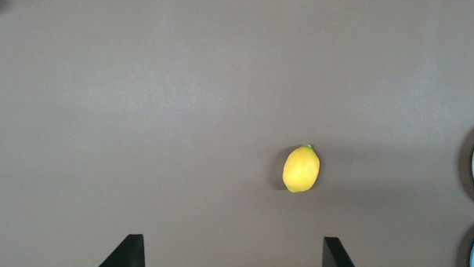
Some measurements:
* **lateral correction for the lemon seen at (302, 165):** Right
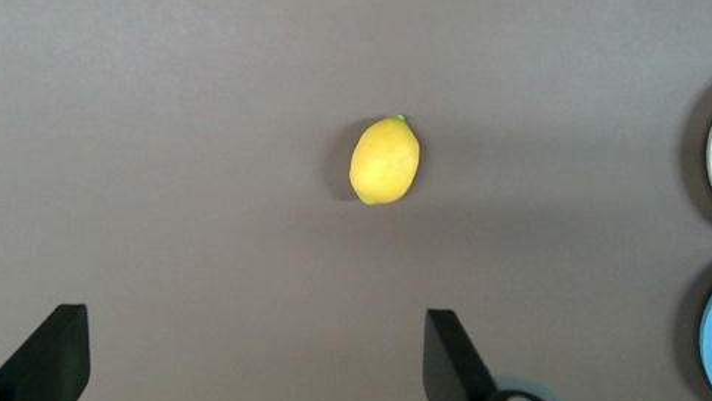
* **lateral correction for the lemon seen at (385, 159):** Right
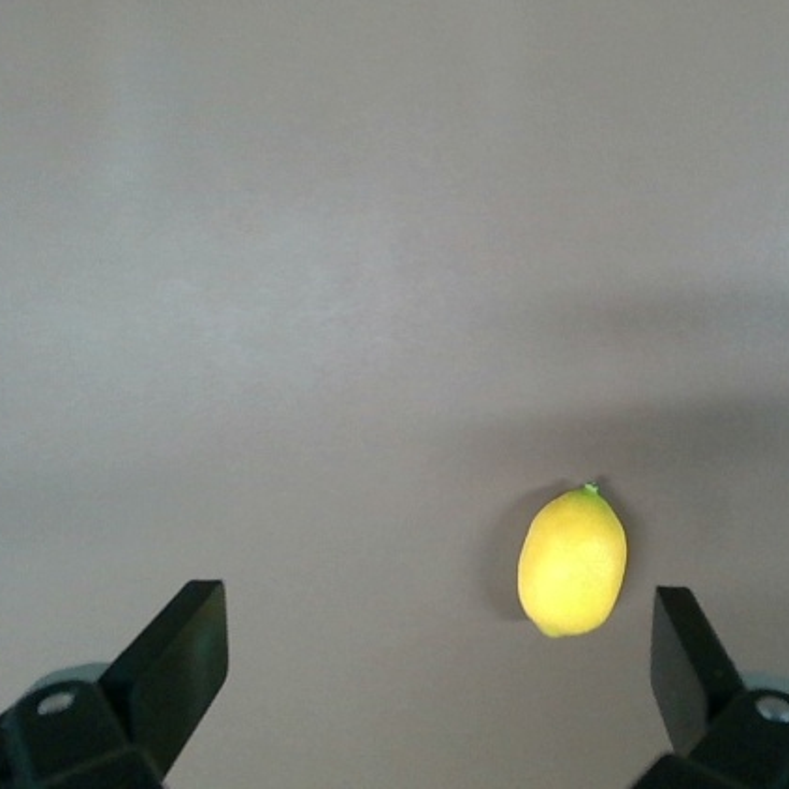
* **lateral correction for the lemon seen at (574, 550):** Right
